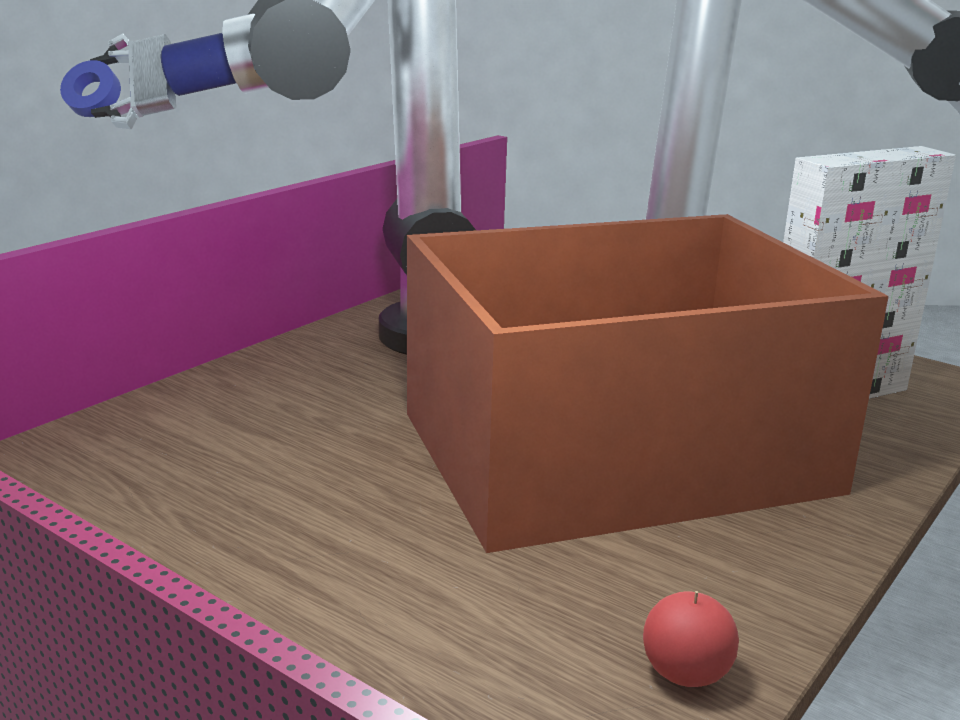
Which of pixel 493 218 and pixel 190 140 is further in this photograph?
pixel 190 140

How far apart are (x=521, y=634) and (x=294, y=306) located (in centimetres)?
73.0

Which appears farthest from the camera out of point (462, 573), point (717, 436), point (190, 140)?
point (190, 140)

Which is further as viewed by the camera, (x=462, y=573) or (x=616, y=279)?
(x=616, y=279)

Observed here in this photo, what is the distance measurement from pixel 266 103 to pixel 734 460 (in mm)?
2872

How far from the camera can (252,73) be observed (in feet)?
3.81

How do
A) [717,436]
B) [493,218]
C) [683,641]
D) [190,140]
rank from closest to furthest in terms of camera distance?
[683,641] < [717,436] < [493,218] < [190,140]

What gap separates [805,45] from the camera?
3.51 metres

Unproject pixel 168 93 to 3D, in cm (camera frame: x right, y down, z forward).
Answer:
(-35.3, -30.2, 117.4)

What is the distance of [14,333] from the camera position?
3.673 ft

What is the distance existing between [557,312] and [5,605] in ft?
2.30

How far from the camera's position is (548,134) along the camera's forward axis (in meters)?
3.60

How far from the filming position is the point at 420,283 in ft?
3.61

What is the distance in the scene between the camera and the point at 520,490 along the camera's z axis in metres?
0.95

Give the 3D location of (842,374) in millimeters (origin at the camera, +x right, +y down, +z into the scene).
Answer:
(355, 14, 1014)

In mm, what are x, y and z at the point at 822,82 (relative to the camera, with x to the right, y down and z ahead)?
(1179, -955, 3564)

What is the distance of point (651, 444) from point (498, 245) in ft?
1.03

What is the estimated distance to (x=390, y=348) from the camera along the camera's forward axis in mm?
1401

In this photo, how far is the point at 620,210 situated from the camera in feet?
12.21

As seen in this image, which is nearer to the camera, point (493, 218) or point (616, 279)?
point (616, 279)

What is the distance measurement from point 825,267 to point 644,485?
1.000 ft

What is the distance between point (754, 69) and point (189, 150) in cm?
196.4

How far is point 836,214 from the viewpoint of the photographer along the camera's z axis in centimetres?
115.7
